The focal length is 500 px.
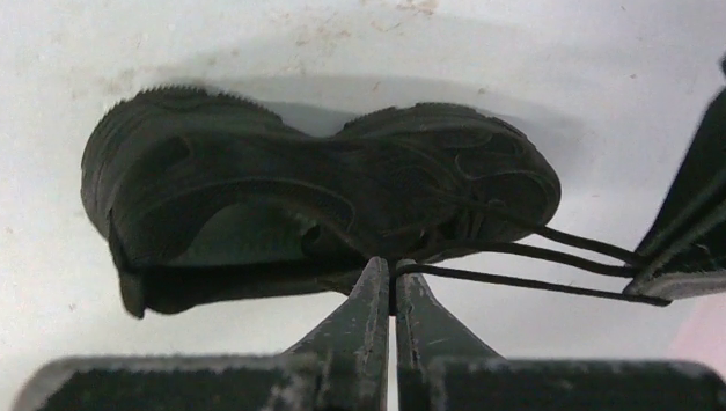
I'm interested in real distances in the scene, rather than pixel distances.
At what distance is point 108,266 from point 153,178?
0.125 m

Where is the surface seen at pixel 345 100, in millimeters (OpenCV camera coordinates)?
(-10, -64, 305)

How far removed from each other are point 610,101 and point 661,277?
0.864 feet

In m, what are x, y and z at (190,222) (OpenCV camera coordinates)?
(-0.069, 0.007, 0.204)

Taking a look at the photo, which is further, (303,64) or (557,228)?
(557,228)

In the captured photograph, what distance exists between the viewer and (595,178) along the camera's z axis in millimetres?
415

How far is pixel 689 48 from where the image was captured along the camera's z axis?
0.378 metres

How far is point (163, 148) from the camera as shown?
225mm

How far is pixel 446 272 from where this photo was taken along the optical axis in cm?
40.0

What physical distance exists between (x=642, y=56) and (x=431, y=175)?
22.8 centimetres

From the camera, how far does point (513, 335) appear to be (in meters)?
0.485

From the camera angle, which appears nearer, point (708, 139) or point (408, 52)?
point (708, 139)

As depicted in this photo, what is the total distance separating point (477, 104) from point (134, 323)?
27.1cm

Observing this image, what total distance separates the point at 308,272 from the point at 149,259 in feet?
0.259

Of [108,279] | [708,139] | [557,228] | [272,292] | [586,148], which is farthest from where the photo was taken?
[557,228]

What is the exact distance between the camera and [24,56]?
0.792 feet

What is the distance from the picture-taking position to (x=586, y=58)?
13.75 inches

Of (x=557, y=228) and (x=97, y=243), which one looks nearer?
(x=97, y=243)

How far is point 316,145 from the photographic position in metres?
0.252

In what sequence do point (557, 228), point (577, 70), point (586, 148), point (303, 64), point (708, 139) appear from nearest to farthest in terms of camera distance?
point (708, 139)
point (303, 64)
point (577, 70)
point (586, 148)
point (557, 228)

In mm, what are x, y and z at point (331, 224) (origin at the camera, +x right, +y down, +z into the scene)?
(-14, 8, 225)

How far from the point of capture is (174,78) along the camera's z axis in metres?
0.267

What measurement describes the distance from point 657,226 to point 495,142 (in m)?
0.151
